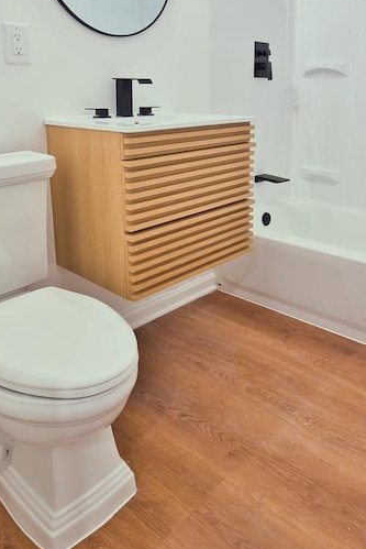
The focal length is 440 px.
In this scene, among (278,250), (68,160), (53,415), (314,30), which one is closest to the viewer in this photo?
(53,415)

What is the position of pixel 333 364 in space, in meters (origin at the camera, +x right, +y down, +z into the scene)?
(0.58, 0.32, 1.76)

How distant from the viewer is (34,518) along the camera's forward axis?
1.23 meters

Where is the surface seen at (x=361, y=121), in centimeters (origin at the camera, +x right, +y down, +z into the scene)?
(103, -88, 235)

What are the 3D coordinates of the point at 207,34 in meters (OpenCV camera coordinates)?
(0.11, -1.17, 1.97)

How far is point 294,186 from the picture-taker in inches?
109

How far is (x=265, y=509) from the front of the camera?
1.26 m

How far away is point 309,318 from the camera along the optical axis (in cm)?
201

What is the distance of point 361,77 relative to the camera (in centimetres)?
227

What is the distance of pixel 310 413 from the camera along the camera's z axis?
155 centimetres

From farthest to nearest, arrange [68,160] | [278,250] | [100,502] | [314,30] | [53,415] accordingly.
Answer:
[314,30], [278,250], [68,160], [100,502], [53,415]

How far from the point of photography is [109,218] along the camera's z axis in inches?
56.3

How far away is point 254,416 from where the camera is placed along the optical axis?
5.08 ft

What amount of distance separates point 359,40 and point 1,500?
251cm

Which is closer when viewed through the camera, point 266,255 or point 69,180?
point 69,180

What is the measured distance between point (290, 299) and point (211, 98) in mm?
1049

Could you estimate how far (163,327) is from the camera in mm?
2059

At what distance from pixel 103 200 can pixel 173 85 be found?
816 mm

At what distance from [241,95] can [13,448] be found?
1853 mm

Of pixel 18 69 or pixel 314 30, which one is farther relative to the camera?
pixel 314 30

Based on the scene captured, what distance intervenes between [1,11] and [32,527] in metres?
1.45

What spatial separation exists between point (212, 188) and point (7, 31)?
0.87m

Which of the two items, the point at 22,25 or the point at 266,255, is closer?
the point at 22,25
